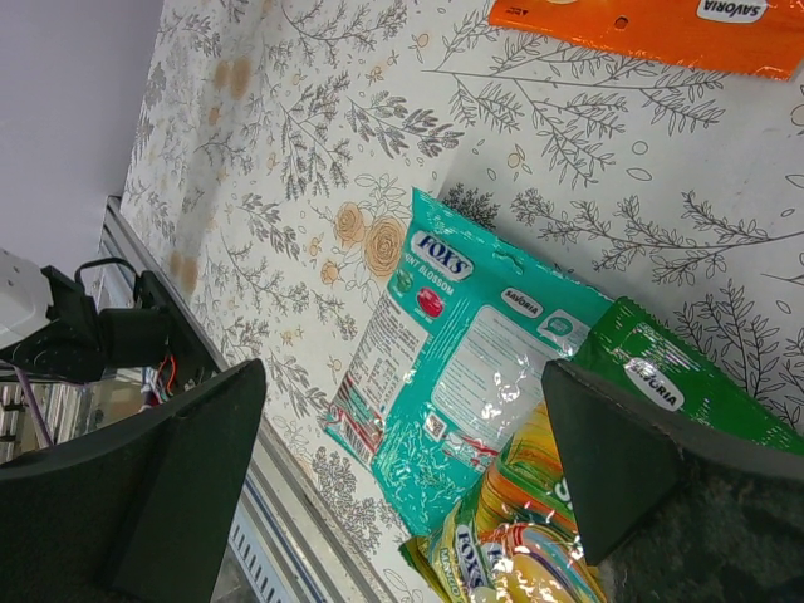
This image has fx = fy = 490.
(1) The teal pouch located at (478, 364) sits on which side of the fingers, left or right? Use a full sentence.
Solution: Relative to the end effector, the teal pouch located at (478, 364) falls on the right.
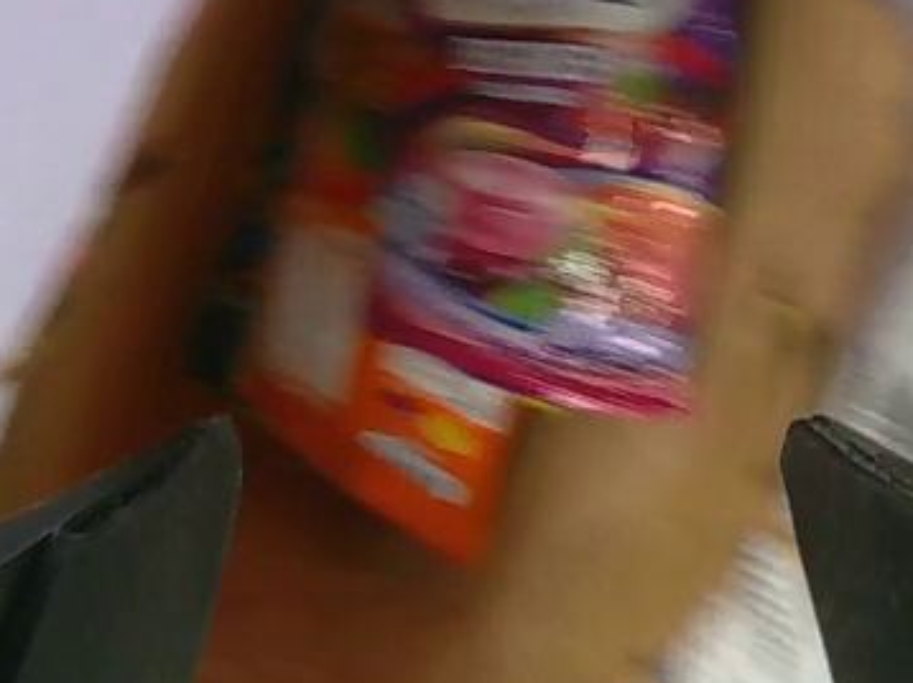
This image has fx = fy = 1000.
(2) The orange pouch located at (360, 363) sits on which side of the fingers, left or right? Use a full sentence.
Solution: Relative to the end effector, the orange pouch located at (360, 363) falls on the left.
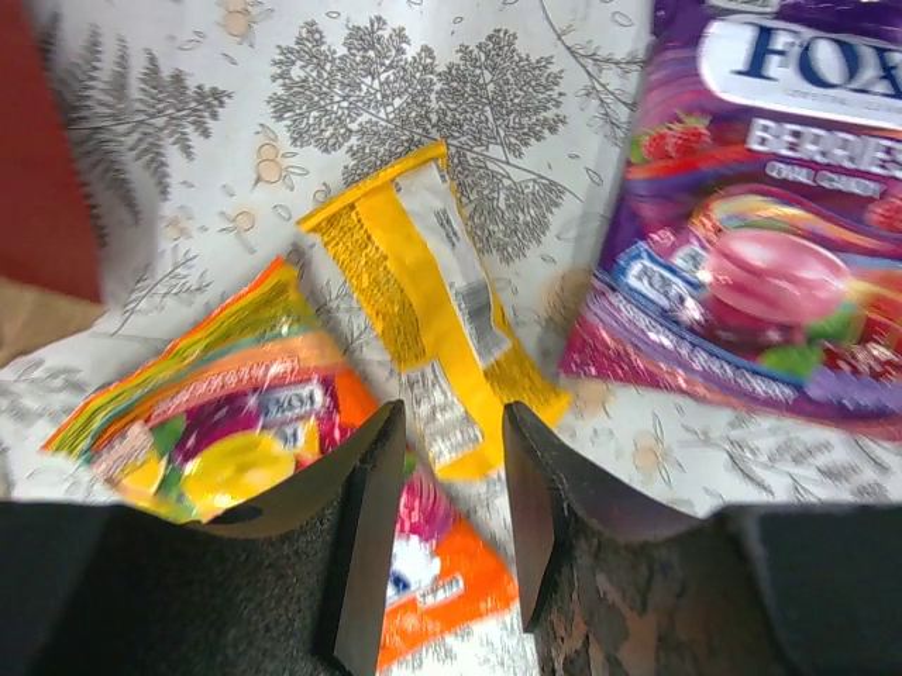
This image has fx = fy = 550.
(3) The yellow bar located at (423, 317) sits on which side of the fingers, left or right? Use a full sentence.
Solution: Relative to the end effector, the yellow bar located at (423, 317) falls on the left.
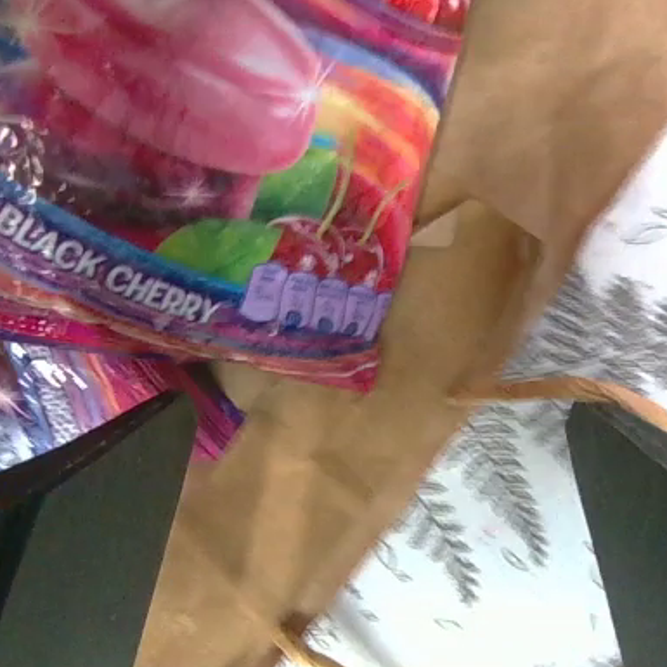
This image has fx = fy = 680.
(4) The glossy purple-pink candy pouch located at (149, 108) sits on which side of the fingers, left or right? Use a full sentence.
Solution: Relative to the end effector, the glossy purple-pink candy pouch located at (149, 108) falls on the left.
